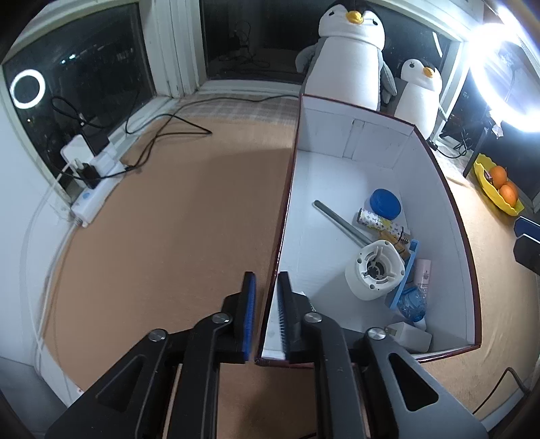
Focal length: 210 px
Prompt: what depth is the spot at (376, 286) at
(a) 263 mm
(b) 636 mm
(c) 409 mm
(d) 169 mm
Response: d

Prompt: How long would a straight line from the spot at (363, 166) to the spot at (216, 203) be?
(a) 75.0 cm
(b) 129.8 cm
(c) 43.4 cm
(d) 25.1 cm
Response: d

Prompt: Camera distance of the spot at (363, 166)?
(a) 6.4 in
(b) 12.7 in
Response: b

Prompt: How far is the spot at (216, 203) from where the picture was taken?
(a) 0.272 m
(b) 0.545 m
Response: a

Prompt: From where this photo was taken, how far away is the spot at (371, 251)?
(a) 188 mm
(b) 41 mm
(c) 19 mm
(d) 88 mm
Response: a

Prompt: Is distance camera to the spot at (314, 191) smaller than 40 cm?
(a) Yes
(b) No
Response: a

